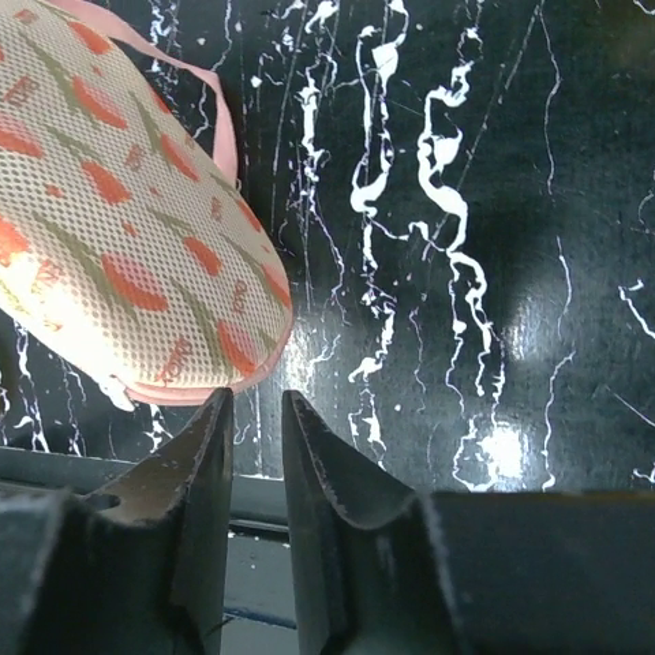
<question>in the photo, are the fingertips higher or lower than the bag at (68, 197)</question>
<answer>lower</answer>
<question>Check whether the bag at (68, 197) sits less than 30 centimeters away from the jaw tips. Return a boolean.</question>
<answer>true</answer>
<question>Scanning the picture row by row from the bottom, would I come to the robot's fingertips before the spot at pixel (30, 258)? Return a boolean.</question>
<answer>true</answer>
